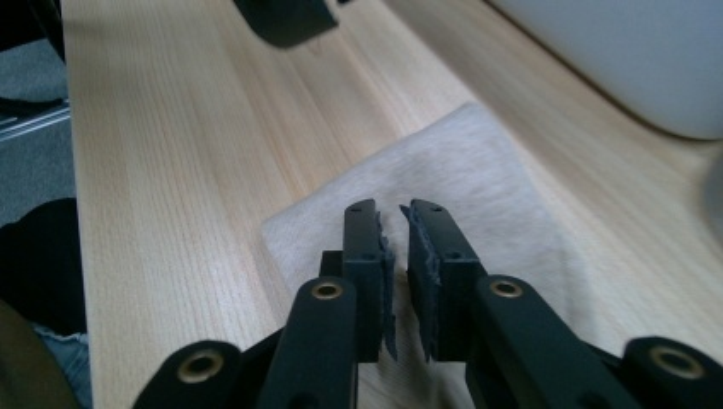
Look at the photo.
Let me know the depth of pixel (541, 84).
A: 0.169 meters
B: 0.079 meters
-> A
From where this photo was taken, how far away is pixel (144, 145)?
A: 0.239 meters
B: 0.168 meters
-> B
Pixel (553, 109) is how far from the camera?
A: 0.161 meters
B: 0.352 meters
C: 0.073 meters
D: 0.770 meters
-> A
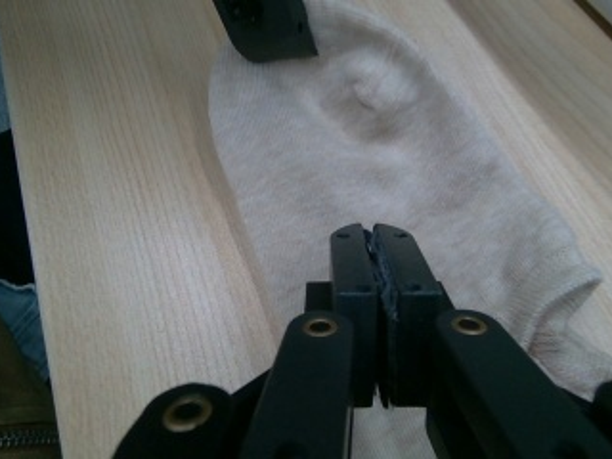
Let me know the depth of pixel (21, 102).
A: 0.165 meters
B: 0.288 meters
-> A
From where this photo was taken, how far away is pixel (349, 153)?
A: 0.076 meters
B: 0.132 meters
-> B
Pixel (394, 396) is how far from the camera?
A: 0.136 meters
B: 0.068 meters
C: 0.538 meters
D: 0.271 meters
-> B
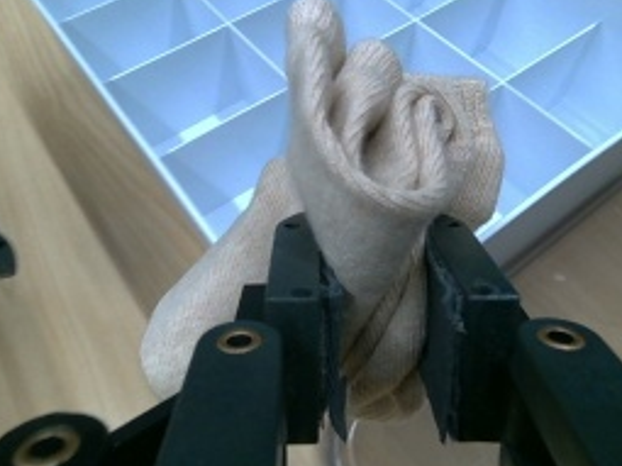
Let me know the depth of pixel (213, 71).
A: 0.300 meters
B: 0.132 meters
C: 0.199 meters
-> A
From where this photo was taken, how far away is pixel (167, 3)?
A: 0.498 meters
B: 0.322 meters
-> B
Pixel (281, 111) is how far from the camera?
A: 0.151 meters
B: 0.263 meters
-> B
